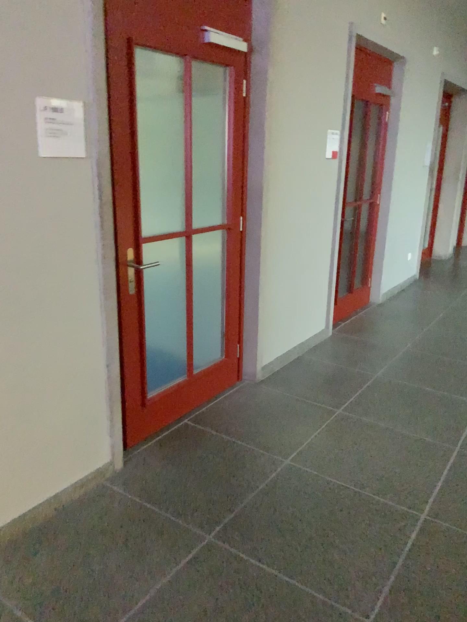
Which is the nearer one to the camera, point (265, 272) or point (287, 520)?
point (287, 520)

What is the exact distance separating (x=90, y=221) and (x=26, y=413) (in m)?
0.83

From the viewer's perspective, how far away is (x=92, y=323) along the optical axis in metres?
2.29

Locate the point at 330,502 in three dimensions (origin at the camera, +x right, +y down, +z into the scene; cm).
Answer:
(45, 90, 234)

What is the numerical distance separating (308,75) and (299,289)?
1514 millimetres

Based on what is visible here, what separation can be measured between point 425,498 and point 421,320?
2.81 meters

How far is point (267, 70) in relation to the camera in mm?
3123

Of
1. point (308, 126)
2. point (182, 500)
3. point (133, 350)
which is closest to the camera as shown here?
point (182, 500)

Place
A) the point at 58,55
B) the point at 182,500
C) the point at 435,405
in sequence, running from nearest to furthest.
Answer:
the point at 58,55
the point at 182,500
the point at 435,405

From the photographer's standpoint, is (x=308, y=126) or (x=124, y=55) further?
(x=308, y=126)

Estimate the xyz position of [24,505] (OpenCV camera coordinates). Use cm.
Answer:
(-86, 83, 212)

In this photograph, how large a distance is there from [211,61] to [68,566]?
8.04 ft

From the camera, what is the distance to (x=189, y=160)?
10.4ft

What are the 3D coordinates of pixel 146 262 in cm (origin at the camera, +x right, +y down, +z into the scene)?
(-45, -21, 265)

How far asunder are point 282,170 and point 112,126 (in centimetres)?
145

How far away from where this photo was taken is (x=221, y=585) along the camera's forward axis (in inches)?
74.1

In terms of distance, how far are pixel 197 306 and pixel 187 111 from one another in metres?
1.27

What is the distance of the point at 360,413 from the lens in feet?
10.3

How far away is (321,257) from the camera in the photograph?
13.9 feet

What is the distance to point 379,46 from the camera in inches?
174

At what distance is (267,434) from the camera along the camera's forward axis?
9.53ft

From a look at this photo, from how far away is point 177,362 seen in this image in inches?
116

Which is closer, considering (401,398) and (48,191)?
(48,191)
